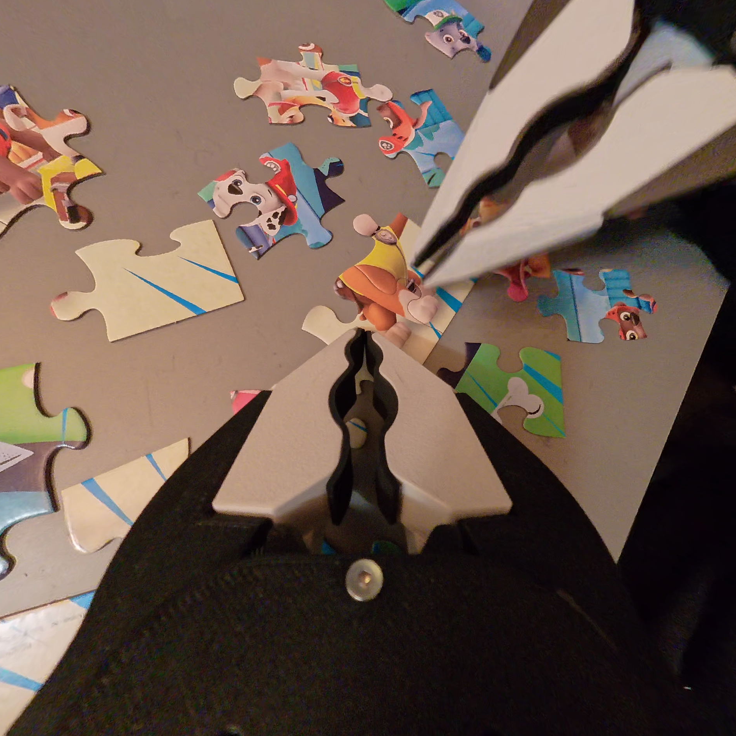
As for the grey table at pixel (198, 376) and the bone at pixel (518, 388), the farther away is the bone.
Taking depth into account, the bone at pixel (518, 388) and the point at (504, 164) are 10.5 cm apart.
Looking through the camera, the point at (103, 365) is about 13.0 cm away.
